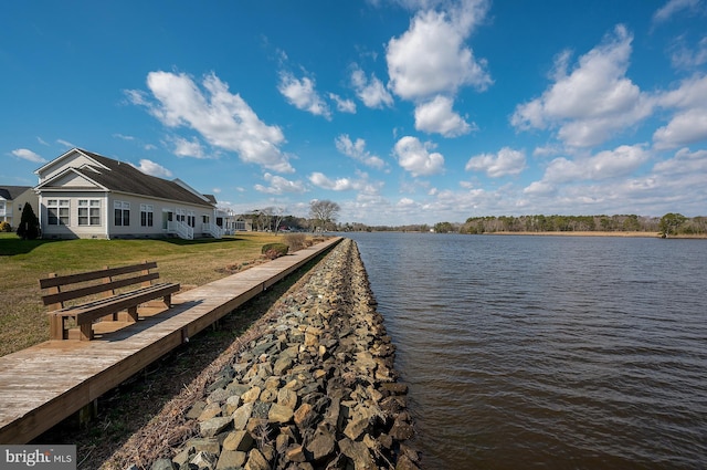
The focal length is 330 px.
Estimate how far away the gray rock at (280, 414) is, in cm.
356.9
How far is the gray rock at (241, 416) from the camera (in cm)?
346.9
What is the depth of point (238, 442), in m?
3.068
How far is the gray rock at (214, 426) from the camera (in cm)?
329.7
